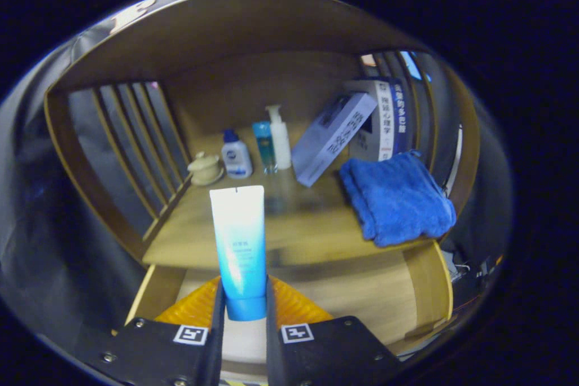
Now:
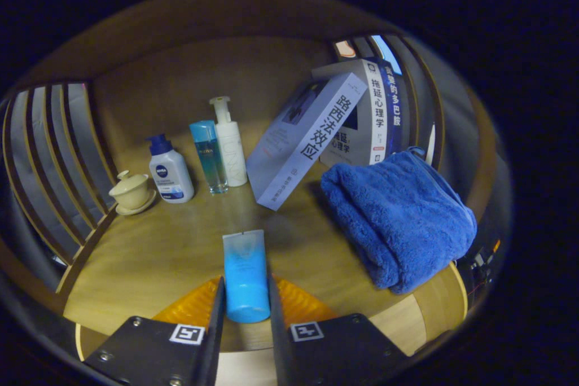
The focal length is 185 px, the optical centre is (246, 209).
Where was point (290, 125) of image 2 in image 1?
[322, 128]
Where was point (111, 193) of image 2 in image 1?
[189, 168]
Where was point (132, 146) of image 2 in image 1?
[204, 134]
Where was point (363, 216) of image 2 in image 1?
[359, 192]
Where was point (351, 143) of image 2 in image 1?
[368, 143]
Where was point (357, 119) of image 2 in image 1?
[371, 126]
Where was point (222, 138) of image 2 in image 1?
[274, 134]
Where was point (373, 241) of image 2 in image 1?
[362, 206]
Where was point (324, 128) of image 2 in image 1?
[343, 134]
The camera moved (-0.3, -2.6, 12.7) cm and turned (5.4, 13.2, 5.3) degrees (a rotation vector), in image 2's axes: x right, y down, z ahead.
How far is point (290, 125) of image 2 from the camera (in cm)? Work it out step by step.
In image 1: (322, 128)
Lens distortion: too large to triangulate
Estimated depth ≈ 24.4 cm
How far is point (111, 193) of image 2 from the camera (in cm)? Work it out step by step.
In image 1: (189, 168)
Lens distortion: too large to triangulate
Estimated depth ≈ 26.6 cm
